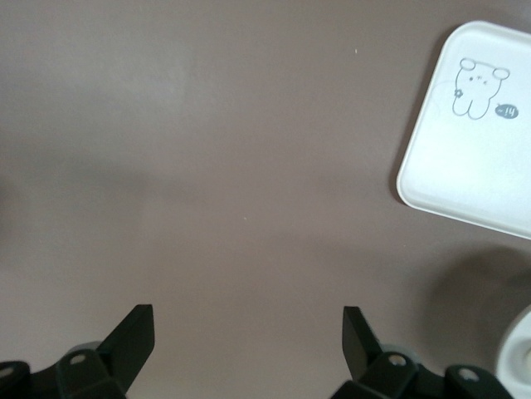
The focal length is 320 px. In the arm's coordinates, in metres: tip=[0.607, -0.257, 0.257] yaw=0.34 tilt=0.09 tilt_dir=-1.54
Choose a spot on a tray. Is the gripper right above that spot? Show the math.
Tray: pixel (465, 170)
Going straight down, the gripper lands at: (265, 215)
Gap right in the picture ≈ 0.250 m
Gap up in the picture ≈ 0.056 m
Picture right, in the arm's axes = (cos(yaw), sin(yaw)) = (cos(0.34), sin(0.34)) = (0.943, 0.333)
Picture up, in the arm's axes = (-sin(yaw), cos(yaw)) = (-0.333, 0.943)
Move = gap right × picture right + gap up × picture up = 0.250 × (0.943, 0.333) + 0.056 × (-0.333, 0.943) = (0.217, 0.136) m
Target = tip + move = (0.607, -0.257) + (0.217, 0.136) = (0.824, -0.121) m
Distance to move = √(0.217² + 0.136²) = 0.256 m
Lined up (within 0.02 m)? 0.256 ≥ 0.02, so no
